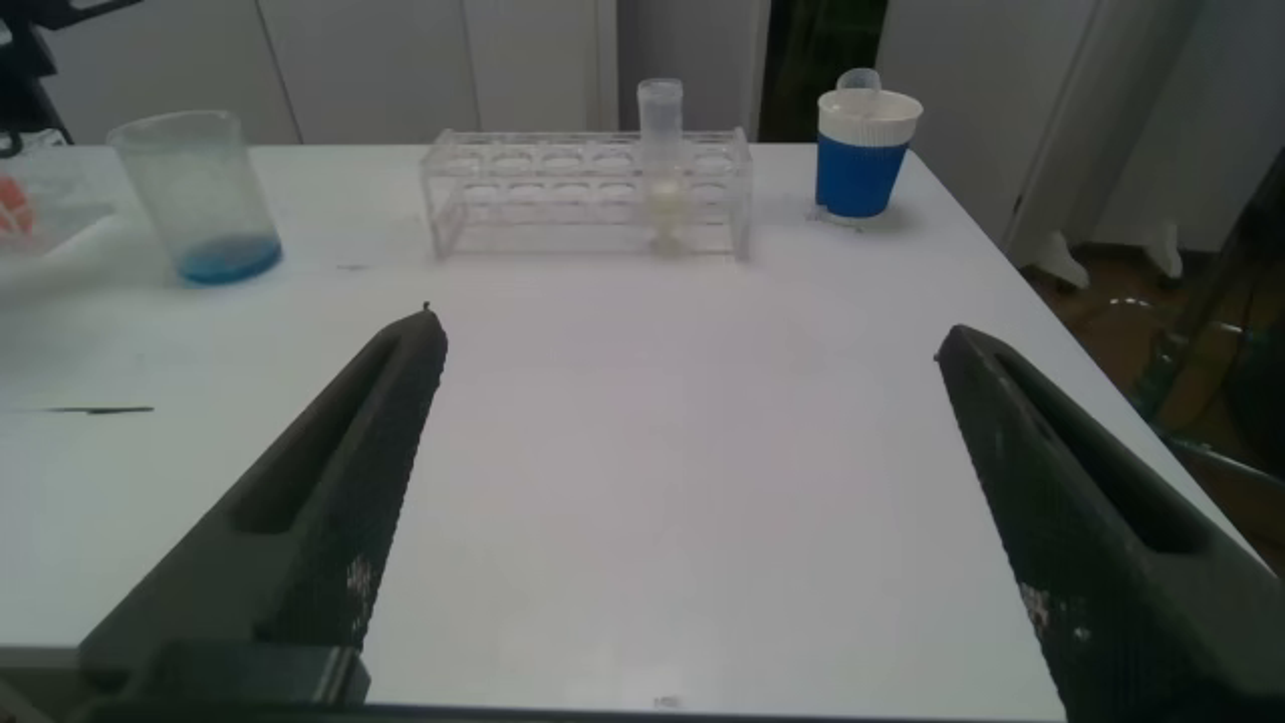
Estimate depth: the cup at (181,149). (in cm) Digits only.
42.0
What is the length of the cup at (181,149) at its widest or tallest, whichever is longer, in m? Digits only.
0.118
